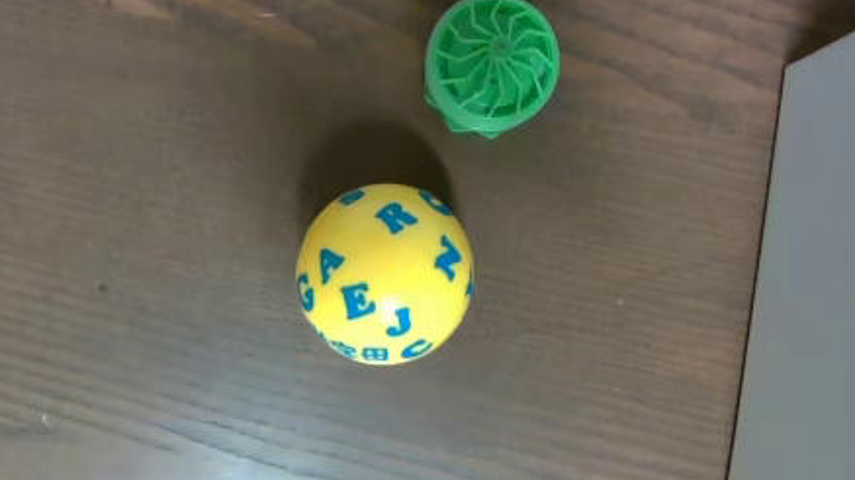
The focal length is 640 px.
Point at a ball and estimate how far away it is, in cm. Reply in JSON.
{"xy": [384, 273], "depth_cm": 20.8}
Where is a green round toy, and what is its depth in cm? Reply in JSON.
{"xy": [492, 55], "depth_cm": 24.2}
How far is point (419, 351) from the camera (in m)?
0.225
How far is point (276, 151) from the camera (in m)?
0.268
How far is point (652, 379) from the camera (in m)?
0.276
